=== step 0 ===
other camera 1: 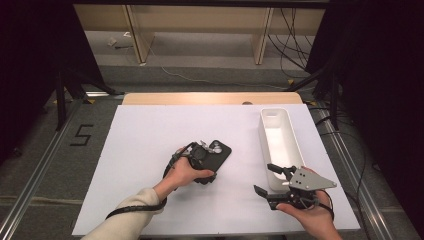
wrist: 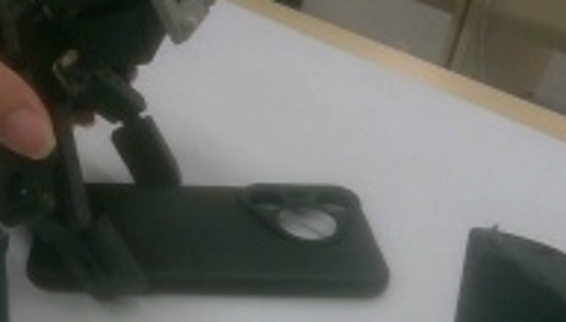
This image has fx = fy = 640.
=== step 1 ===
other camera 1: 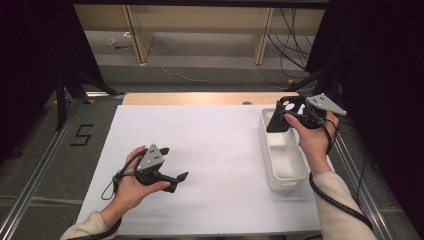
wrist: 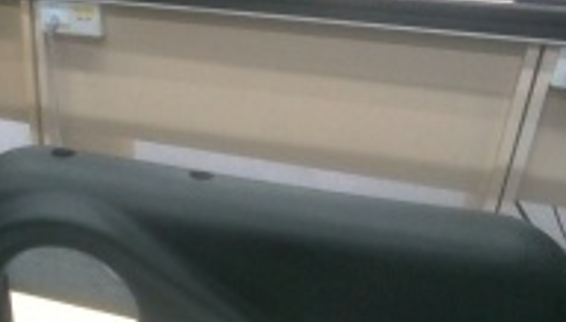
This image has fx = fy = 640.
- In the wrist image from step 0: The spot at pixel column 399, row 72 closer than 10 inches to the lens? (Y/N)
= N.
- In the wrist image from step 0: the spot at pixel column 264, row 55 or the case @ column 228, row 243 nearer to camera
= case @ column 228, row 243
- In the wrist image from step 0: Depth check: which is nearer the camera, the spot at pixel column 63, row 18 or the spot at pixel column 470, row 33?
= spot at pixel column 63, row 18
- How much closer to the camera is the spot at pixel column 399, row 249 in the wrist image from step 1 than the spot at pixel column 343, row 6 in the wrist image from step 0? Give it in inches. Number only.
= 78.8
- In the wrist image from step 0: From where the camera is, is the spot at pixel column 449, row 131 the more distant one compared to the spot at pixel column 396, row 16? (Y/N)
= N.
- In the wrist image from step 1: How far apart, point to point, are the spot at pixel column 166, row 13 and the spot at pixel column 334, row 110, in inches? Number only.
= 18.2
